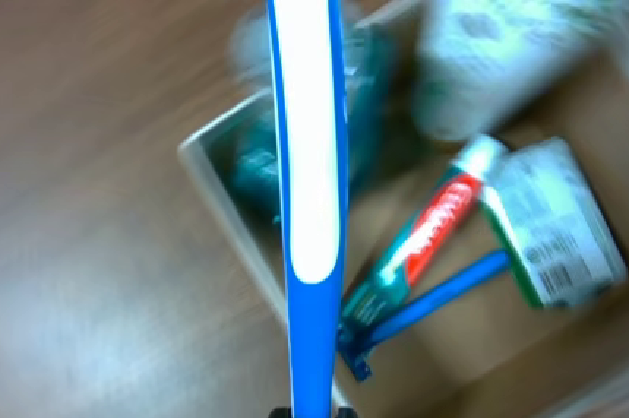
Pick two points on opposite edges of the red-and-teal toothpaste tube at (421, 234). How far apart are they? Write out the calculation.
Physical size ≈ 15.2 cm
Edges: (343, 359), (483, 135)
Size in pixels = √((483 − 343)² + (359 − 135)²) = 264 px
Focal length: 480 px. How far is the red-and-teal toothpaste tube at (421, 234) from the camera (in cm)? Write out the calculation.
Distance from the camera = focal length × physical size / size in pixels = 480 × 15.2 / 264 = 27.6 cm
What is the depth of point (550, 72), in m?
0.187
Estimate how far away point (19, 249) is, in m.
0.324
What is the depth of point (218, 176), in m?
0.213
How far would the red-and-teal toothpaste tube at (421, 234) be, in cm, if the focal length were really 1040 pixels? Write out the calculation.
Distance from the camera = focal length × physical size / size in pixels = 1040 × 15.2 / 264 = 59.9 cm
